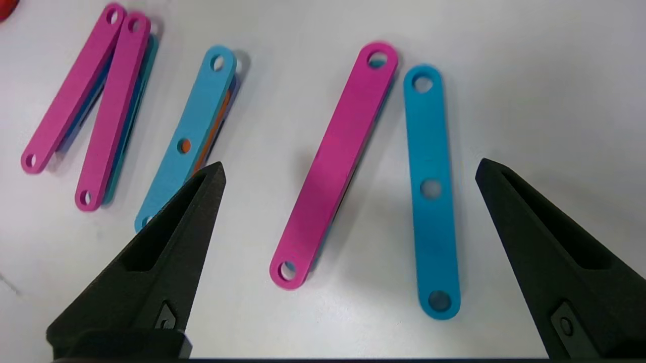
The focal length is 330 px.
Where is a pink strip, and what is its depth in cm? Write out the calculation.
Position in the image: (333, 167)
Edge pixels: (282, 287), (386, 43)
Apparent span = sqrt((386 - 282)^2 + (287 - 43)^2) = 265 px
Actual span ≈ 12.9 cm
Depth = focal length * actual span / apparent span = 330 * 12.9 / 265 = 16.1 cm
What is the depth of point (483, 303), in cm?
14.6
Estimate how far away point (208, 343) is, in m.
0.18
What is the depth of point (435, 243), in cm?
14.8
